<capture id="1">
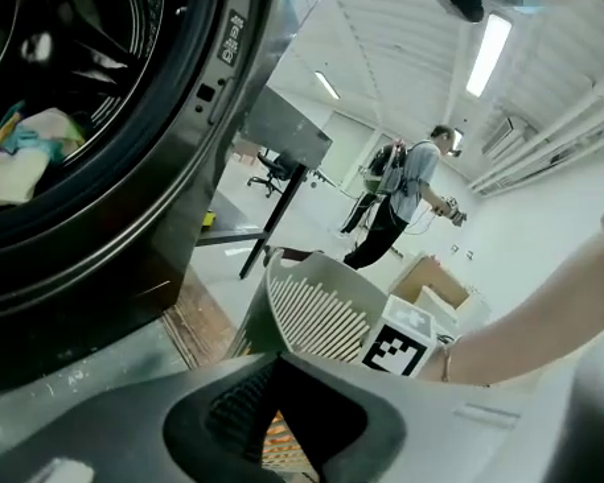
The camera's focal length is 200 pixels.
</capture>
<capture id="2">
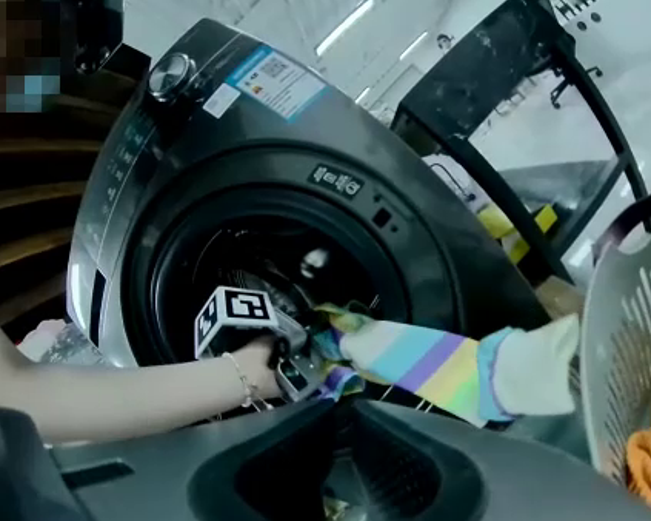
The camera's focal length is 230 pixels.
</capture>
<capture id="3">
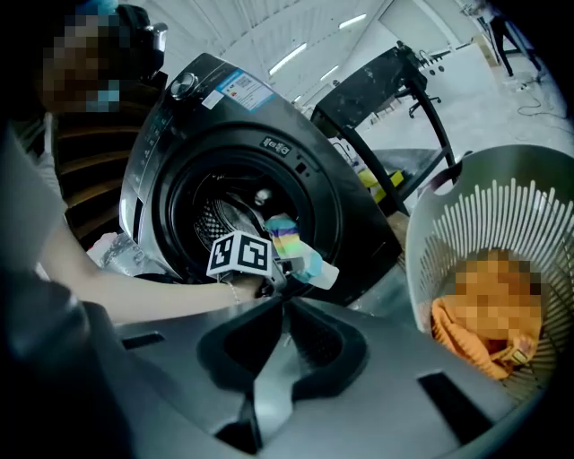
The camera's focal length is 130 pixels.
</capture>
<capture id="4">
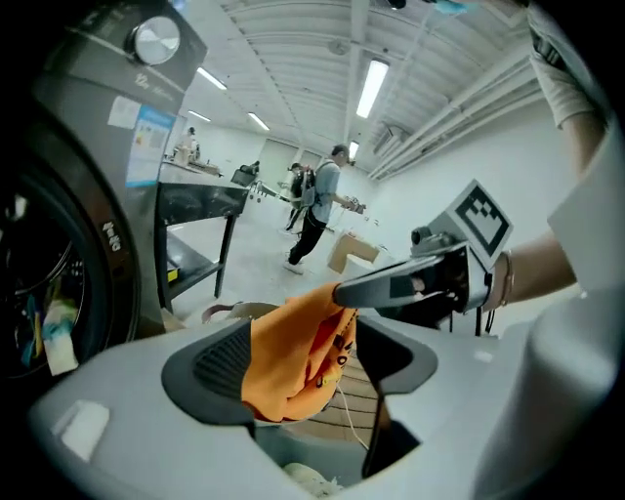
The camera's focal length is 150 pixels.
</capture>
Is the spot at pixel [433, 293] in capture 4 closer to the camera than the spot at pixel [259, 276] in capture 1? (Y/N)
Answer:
Y
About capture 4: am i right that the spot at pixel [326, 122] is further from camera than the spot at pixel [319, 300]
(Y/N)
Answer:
Y
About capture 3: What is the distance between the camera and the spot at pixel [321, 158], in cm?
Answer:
25.1
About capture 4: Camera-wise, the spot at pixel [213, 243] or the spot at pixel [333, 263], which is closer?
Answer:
spot at pixel [213, 243]
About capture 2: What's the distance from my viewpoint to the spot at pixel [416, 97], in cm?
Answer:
38.3
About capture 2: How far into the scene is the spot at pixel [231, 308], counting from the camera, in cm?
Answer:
24.9
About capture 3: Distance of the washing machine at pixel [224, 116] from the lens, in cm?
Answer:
19.7
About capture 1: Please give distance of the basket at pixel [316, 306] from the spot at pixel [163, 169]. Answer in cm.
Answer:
39.1
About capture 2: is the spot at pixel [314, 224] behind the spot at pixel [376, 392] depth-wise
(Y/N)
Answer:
N
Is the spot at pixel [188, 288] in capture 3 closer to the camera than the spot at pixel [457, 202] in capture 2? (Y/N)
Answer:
Y
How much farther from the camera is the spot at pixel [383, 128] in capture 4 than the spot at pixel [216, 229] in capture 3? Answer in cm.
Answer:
165.8
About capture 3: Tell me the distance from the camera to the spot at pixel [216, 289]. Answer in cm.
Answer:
16.9
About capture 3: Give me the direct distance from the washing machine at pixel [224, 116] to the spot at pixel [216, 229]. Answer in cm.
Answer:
56.9
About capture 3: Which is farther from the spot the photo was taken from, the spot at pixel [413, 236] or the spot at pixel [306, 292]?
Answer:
spot at pixel [306, 292]
